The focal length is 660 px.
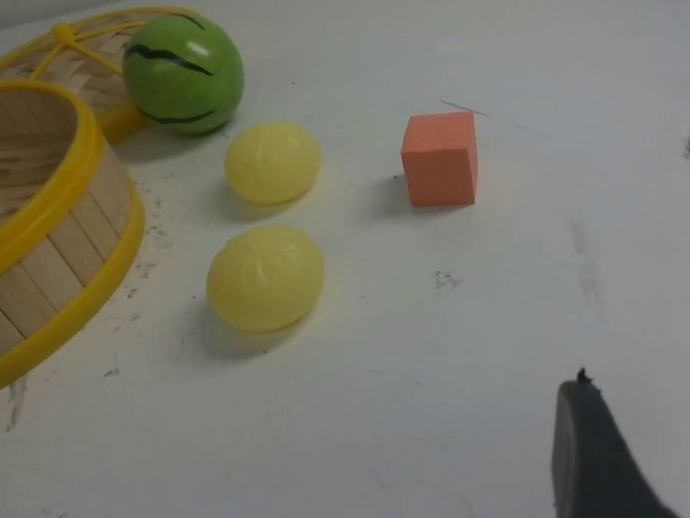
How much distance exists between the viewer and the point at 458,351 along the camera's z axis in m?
0.276

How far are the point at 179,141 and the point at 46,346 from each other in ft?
0.606

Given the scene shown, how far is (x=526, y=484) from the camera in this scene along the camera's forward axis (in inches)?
8.92

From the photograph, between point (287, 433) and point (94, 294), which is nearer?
point (287, 433)

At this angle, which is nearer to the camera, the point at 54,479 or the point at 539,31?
the point at 54,479

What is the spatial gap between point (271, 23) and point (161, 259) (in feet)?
0.992

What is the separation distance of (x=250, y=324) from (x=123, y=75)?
0.226 m

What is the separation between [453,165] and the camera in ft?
1.083

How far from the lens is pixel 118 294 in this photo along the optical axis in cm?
35.9

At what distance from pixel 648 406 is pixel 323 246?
0.178 m

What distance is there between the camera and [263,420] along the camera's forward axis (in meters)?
0.275

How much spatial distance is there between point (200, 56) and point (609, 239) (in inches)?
10.64

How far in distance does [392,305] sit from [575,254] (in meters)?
0.088

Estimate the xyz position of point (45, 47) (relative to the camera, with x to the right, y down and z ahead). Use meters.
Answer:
(-0.238, -0.169, 0.552)

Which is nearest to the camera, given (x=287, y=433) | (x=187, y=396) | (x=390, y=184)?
(x=287, y=433)

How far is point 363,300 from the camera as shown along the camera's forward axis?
0.312 m

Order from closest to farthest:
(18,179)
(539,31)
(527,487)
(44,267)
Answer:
(527,487) → (44,267) → (18,179) → (539,31)

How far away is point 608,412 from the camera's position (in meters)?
0.097

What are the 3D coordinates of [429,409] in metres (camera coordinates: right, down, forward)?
(0.033, 0.060, 0.259)

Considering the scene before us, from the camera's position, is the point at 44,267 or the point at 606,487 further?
the point at 44,267

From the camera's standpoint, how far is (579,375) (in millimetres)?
253

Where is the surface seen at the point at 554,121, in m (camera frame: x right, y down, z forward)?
(0.123, -0.081, 0.382)

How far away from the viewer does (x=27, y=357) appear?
0.329 metres
